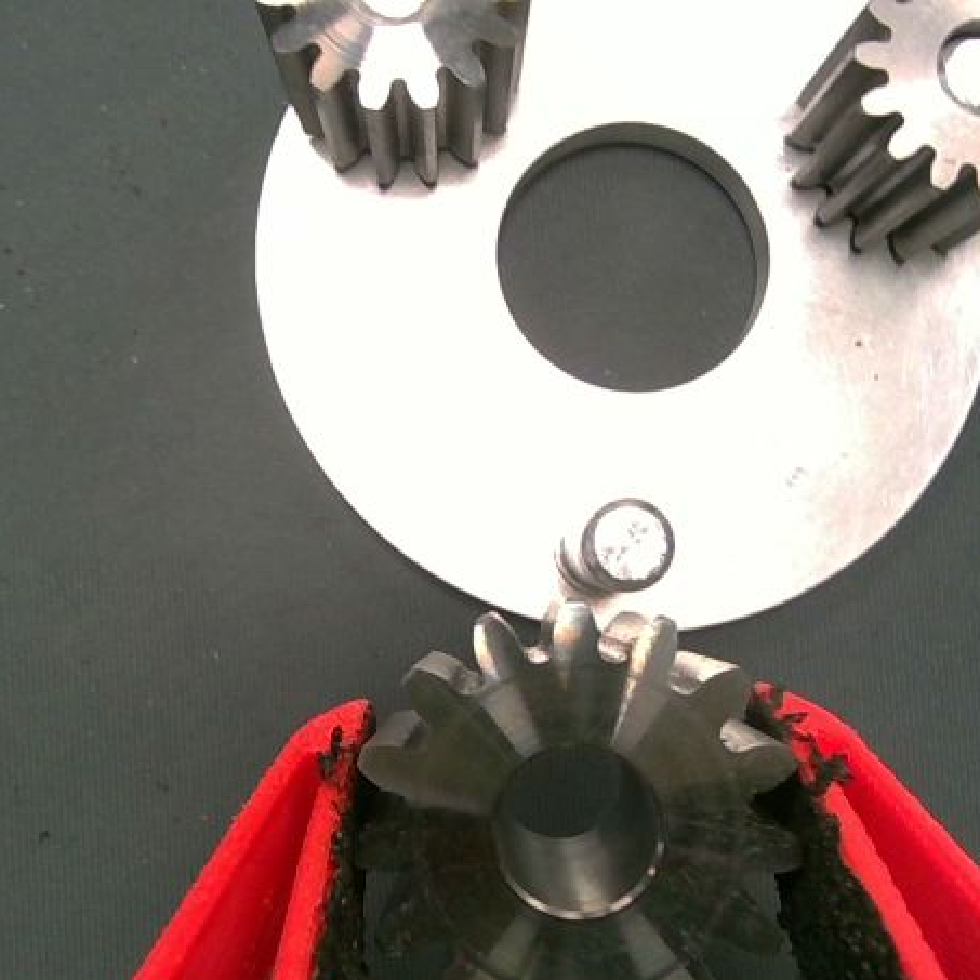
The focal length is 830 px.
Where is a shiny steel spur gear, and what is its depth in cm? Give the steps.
Pixel: (578, 875)
Endpoints: (372, 825), (757, 816)
Size in the image = sqrt((757 - 372)^2 + (825 - 816)^2) = 385 px
Real size ≈ 3.6 cm
Depth = focal length * real size / size in the image = 830 * 3.6 / 385 = 7.8 cm
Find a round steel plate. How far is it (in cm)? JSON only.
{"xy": [468, 448], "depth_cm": 15.3}
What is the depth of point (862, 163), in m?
0.142
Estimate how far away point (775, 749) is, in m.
0.079
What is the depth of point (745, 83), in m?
0.158
